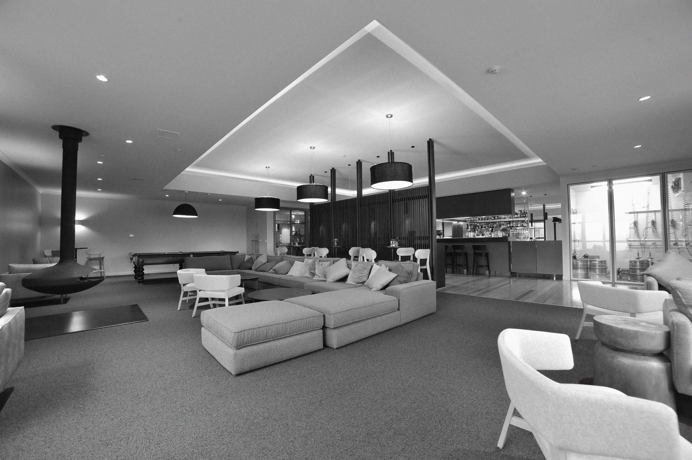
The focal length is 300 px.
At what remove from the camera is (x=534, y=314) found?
15.3ft

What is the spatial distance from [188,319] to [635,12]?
597cm

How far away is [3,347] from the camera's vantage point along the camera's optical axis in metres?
2.13

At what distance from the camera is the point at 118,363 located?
2926 millimetres

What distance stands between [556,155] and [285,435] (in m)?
6.95

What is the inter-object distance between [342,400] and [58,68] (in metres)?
4.06

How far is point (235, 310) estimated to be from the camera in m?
3.18

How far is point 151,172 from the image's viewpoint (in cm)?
723

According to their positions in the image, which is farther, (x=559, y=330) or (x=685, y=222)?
(x=685, y=222)

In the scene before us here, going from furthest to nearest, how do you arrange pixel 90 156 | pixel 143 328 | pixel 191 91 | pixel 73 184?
pixel 90 156 → pixel 73 184 → pixel 143 328 → pixel 191 91

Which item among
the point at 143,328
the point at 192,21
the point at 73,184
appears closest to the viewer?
the point at 192,21

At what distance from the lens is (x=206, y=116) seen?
13.5 feet

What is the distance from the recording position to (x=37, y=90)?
11.1 ft

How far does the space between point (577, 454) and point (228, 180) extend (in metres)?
10.7

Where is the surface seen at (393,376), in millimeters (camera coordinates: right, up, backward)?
(408, -1260, -2582)

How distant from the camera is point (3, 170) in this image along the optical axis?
20.4 ft

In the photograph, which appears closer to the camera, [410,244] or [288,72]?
[288,72]

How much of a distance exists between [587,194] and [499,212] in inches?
86.6

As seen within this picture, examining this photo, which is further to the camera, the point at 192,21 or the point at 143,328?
the point at 143,328

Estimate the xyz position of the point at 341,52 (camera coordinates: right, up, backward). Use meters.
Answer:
(-0.05, 2.09, -3.56)

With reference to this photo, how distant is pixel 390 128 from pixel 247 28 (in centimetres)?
403

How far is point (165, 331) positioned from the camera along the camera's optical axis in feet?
12.9

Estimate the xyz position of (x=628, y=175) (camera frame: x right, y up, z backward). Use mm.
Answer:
(7093, 1383, -7574)
